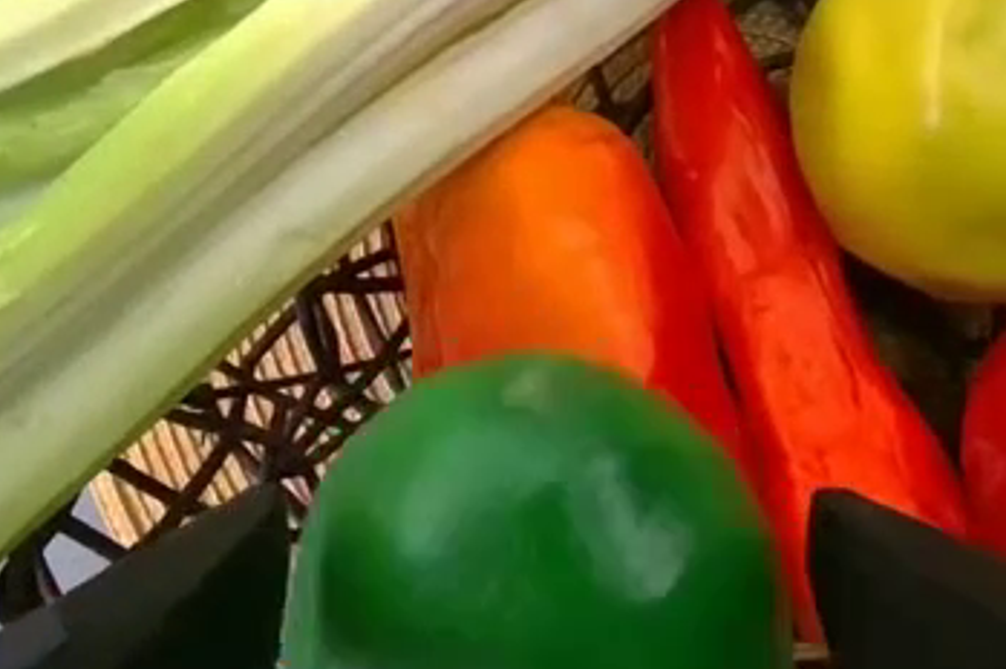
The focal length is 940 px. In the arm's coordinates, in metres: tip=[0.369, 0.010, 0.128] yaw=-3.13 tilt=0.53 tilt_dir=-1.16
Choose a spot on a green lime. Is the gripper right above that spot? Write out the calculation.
Green lime: pixel (528, 615)
Spot straight below the gripper: (553, 526)
Offset right in the picture ≈ -0.001 m
Offset up in the picture ≈ -0.009 m
Picture right, in the arm's axes = (cos(yaw), sin(yaw)) = (cos(-3.13), sin(-3.13)) = (-1.000, -0.012)
Picture up, in the arm's axes = (-sin(yaw), cos(yaw)) = (0.012, -1.000)
Move = offset right * picture right + offset up * picture up = -0.001 * (-1.000, -0.012) + (-0.009) * (0.012, -1.000) = (0.001, 0.009) m
Target = tip + move = (0.369, 0.010) + (0.001, 0.009) = (0.370, 0.019) m
Length of the move = sqrt(0.001^2 + 0.009^2) = 0.009 m
Lined up (within 0.02 m)? 0.009 < 0.02, so yes
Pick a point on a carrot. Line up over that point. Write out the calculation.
Carrot: pixel (543, 240)
Spot straight below the gripper: (553, 526)
Offset right in the picture ≈ -0.007 m
Offset up in the picture ≈ 0.047 m
Picture right, in the arm's axes = (cos(yaw), sin(yaw)) = (cos(-3.13), sin(-3.13)) = (-1.000, -0.012)
Picture up, in the arm's axes = (-sin(yaw), cos(yaw)) = (0.012, -1.000)
Move = offset right * picture right + offset up * picture up = -0.007 * (-1.000, -0.012) + 0.047 * (0.012, -1.000) = (0.008, -0.047) m
Target = tip + move = (0.369, 0.010) + (0.008, -0.047) = (0.377, -0.037) m
Length of the move = sqrt(0.008^2 + (-0.047)^2) = 0.048 m
Lined up to begin with (within 0.02 m)? 0.048 >= 0.02, so no
